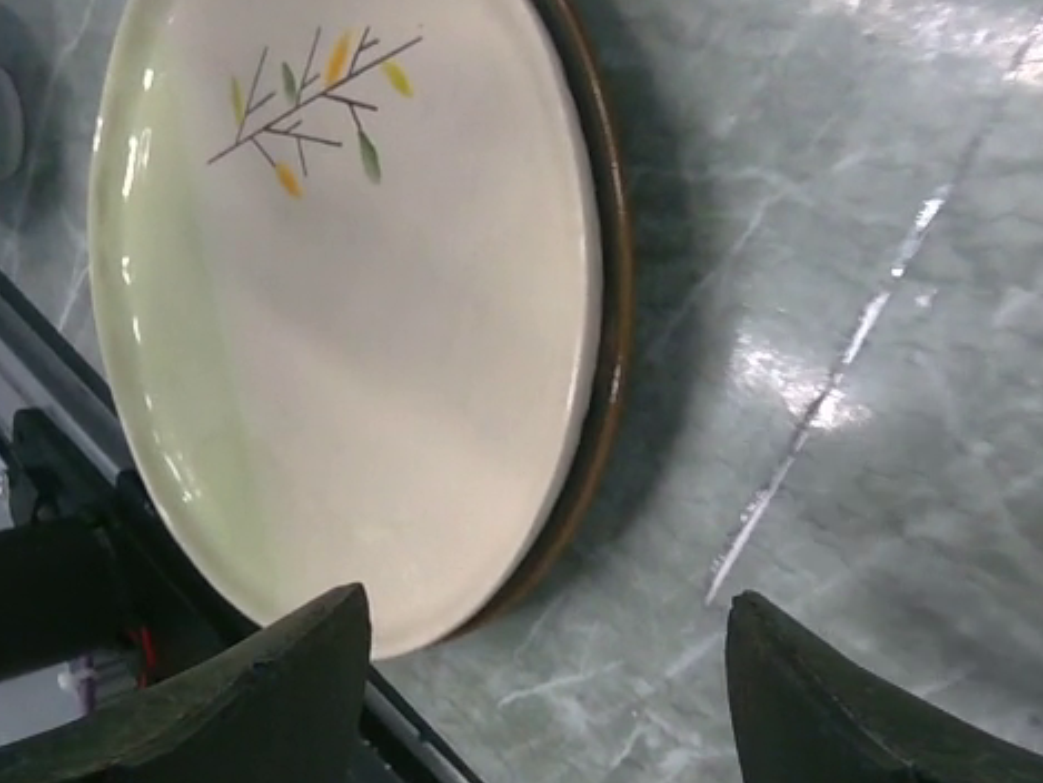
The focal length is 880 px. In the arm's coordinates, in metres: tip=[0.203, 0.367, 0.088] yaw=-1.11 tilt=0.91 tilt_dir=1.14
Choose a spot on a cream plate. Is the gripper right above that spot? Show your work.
Cream plate: pixel (345, 230)
Where the gripper would land: (752, 528)
Error right in the image ≈ -0.105 m
Error up in the image ≈ 0.070 m
Image right, in the arm's axes = (cos(yaw), sin(yaw)) = (cos(-1.11), sin(-1.11)) = (0.445, -0.896)
Image up, in the arm's axes = (-sin(yaw), cos(yaw)) = (0.896, 0.445)
Move = error right × image right + error up × image up = -0.105 × (0.445, -0.896) + 0.070 × (0.896, 0.445) = (0.016, 0.125) m
New position = tip + move = (0.203, 0.367) + (0.016, 0.125) = (0.219, 0.492) m
Distance to move = √(0.016² + 0.125²) = 0.126 m
Lined up (within 0.02 m)? 0.126 ≥ 0.02, so no
